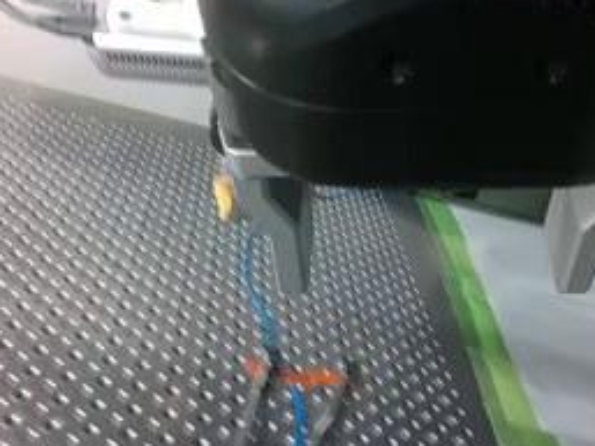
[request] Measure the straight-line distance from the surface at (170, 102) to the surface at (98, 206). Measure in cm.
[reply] 36.3 centimeters
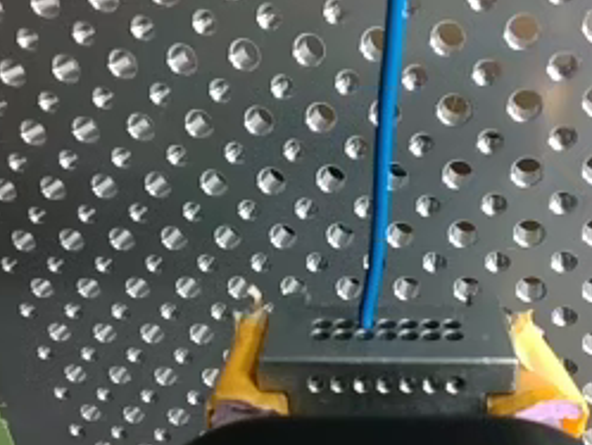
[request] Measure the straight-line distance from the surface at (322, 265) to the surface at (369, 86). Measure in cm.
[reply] 6.6 centimeters
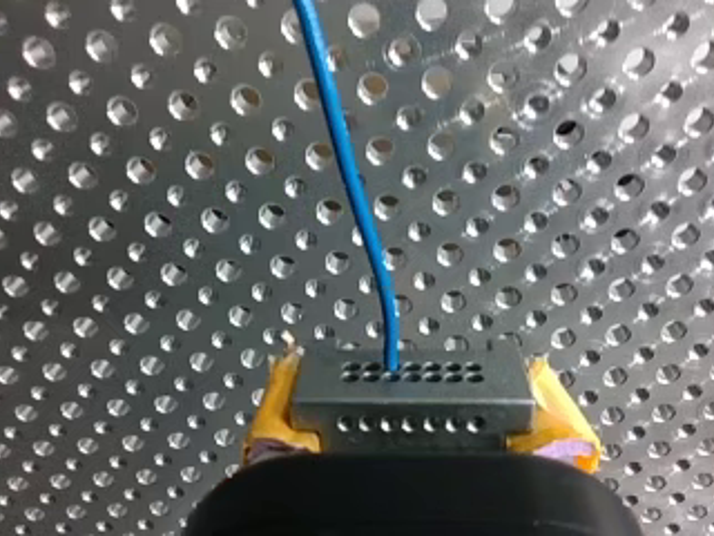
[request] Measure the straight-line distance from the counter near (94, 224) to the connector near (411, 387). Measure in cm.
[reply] 16.2 centimeters
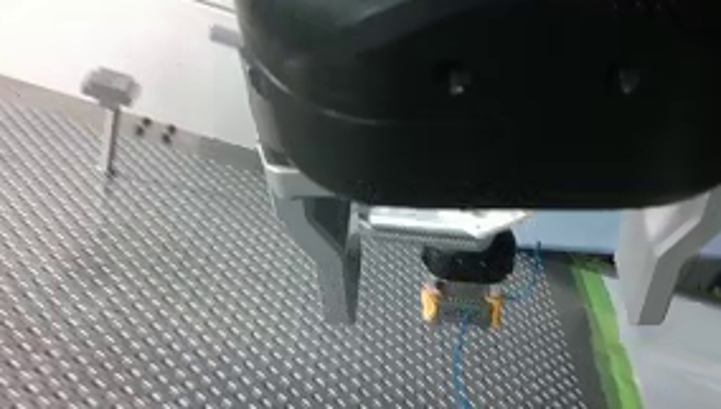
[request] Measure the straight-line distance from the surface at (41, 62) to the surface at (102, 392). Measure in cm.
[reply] 88.6 centimeters
